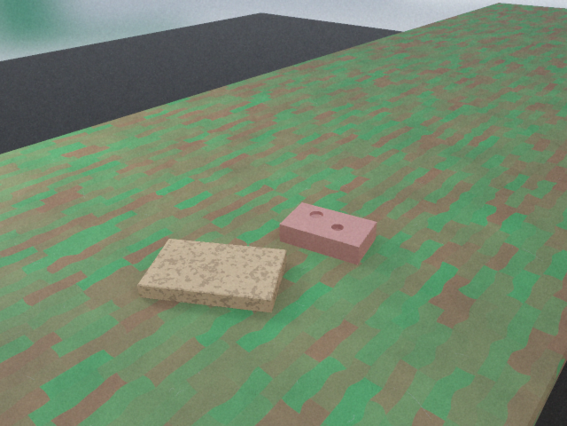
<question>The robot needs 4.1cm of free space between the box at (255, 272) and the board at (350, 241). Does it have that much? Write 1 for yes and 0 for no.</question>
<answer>0</answer>
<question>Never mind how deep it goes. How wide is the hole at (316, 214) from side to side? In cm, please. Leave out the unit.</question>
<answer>1.3</answer>
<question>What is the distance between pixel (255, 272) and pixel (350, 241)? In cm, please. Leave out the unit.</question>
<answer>8.5</answer>
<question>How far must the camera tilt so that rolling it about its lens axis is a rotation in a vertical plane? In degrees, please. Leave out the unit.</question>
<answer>31</answer>
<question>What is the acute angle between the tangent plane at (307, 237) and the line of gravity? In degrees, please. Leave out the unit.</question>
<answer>1</answer>
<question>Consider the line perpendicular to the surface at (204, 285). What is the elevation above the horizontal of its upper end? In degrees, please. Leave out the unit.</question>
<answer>90</answer>
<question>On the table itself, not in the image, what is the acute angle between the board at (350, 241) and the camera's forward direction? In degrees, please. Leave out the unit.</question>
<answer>60</answer>
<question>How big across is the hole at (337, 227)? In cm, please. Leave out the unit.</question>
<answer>1.1</answer>
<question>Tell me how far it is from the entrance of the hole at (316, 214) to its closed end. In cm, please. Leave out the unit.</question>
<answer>0.3</answer>
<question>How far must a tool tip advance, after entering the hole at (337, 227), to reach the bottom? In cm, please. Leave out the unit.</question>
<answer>0.5</answer>
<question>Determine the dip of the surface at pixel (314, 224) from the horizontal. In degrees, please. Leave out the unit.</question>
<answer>0</answer>
